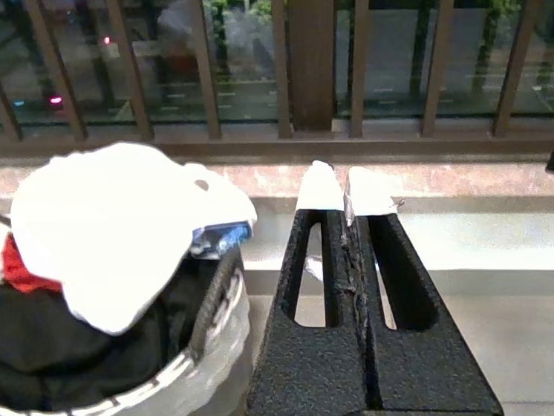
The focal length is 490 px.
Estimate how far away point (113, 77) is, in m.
0.85
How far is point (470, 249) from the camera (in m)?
0.95
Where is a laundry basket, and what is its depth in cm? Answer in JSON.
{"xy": [177, 414], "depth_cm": 57.4}
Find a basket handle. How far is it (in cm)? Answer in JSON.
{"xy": [230, 262], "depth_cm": 54.8}
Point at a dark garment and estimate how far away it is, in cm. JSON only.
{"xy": [49, 365], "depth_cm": 56.5}
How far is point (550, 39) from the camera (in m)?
0.77
